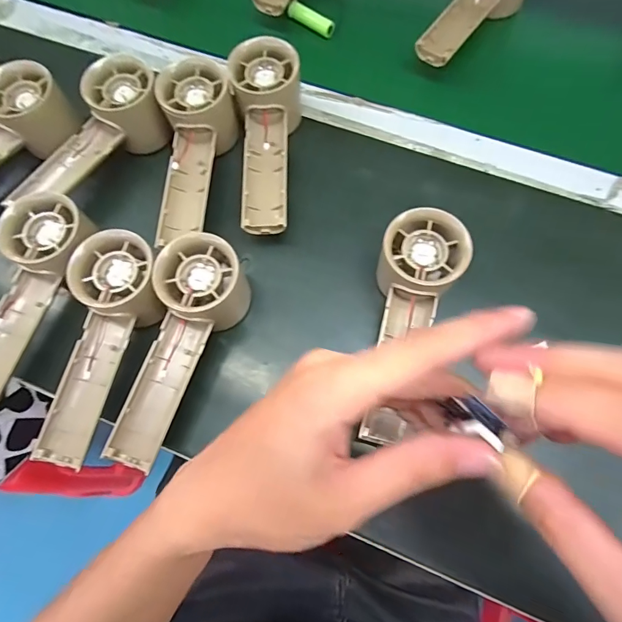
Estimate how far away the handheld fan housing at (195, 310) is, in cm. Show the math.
Opposite edges: (212, 233), (146, 473)
True size ≈ 17.2 cm
Size in the image = sqrt((212 - 146)^2 + (473 - 233)^2) = 249 px
Focal length ≈ 410 px
Depth = focal length * true size / size in the image = 410 * 17.2 / 249 = 28.3 cm
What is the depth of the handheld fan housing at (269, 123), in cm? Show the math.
Opposite edges: (262, 36), (267, 235)
True size ≈ 16.2 cm
Size in the image = sqrt((267 - 262)^2 + (235 - 36)^2) = 199 px
Depth = focal length * true size / size in the image = 410 * 16.2 / 199 = 33.4 cm
